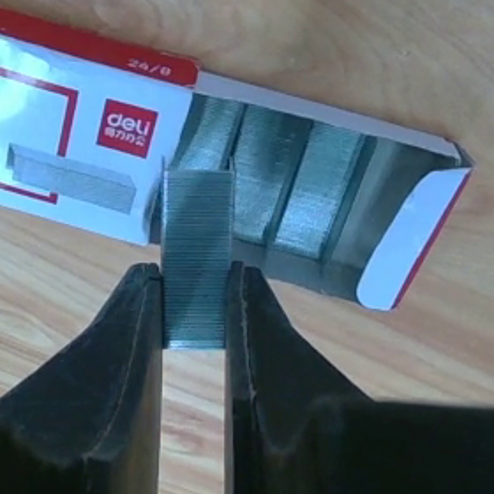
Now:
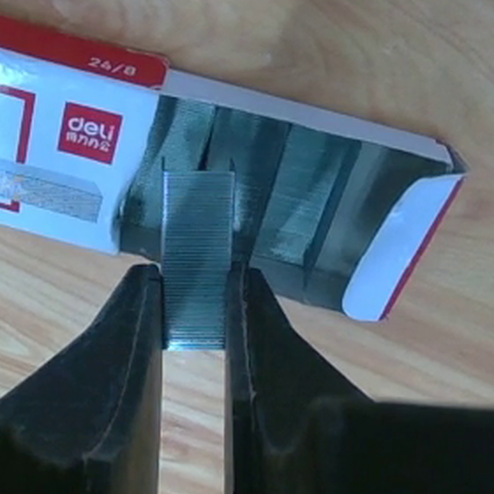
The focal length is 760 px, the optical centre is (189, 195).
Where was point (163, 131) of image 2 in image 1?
[194, 127]
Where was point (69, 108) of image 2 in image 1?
[109, 105]
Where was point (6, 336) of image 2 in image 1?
[32, 328]
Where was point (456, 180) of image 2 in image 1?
[462, 175]
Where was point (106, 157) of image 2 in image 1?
[141, 151]
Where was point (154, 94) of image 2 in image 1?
[187, 92]
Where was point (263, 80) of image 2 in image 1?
[287, 81]
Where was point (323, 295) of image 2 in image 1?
[338, 286]
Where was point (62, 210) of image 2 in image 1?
[98, 202]
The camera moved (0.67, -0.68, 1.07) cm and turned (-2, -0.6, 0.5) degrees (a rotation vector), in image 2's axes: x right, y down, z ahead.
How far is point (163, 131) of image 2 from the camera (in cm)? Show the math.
Same point in image 1: (194, 127)
Lens distortion: small
With the camera's turn undone = (194, 127) rotated by (2, 0.6, -0.5) degrees = (201, 100)
Disparity in x = 201 - 163 = 38 px
Pixels from centre = 201 - 189 = 12 px
Depth = (focal length * move right - pixels from centre * move ahead) / disparity = (760 * 0.67 - 12 * 1.07) / 38 = (509.2 - 12.84) / 38 = 496.36 / 38 = 13.1 cm
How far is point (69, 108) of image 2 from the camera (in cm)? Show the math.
Same point in image 1: (109, 105)
Lens distortion: small
With the camera's turn undone = (109, 105) rotated by (2, 0.6, -0.5) degrees = (116, 79)
Disparity in x = 116 - 69 = 47 px
Pixels from centre = 116 - 189 = -73 px
Depth = (focal length * move right - pixels from centre * move ahead) / disparity = (760 * 0.67 - (-73) * 1.07) / 47 = (509.2 - (-78.11)) / 47 = 587.31 / 47 = 12.5 cm
